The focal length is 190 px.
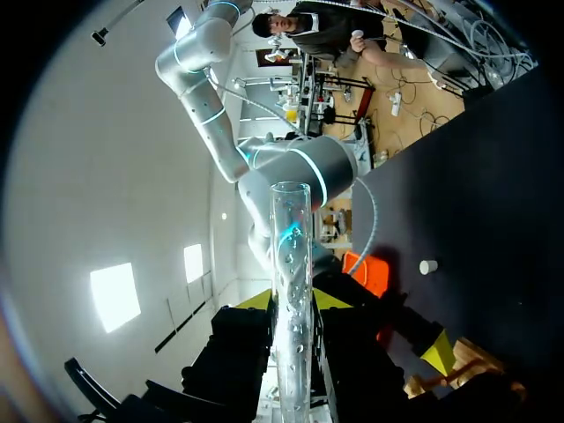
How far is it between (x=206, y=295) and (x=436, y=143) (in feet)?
13.096

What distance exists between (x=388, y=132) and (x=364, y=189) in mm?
1460

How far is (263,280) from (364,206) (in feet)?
16.661

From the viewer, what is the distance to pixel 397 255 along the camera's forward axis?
0.350m

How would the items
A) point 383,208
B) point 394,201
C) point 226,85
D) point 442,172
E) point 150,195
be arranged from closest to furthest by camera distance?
point 442,172
point 394,201
point 383,208
point 150,195
point 226,85

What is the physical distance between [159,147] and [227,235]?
3.081 meters

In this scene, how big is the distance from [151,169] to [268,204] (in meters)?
2.379

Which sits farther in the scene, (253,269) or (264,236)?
(253,269)

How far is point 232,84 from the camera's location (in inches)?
157.07

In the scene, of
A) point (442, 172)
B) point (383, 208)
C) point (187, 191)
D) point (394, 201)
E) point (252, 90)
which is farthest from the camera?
point (252, 90)

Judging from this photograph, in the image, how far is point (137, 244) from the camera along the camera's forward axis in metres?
1.566

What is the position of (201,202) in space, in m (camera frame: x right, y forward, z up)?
(-1.727, 3.298, 0.356)

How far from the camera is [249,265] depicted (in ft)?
17.013

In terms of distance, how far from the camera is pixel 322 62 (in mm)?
3283

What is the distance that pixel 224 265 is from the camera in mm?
4258

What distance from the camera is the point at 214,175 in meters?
3.708

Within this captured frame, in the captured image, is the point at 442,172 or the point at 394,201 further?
the point at 394,201

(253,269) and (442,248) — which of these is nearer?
(442,248)

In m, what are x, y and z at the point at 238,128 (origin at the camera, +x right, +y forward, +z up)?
(-1.654, 5.187, 2.896)

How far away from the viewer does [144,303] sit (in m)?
1.514

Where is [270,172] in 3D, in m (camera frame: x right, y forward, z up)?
(-0.026, 0.231, 0.061)

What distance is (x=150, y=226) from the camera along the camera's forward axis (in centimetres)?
180.9

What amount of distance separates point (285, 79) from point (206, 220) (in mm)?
4242
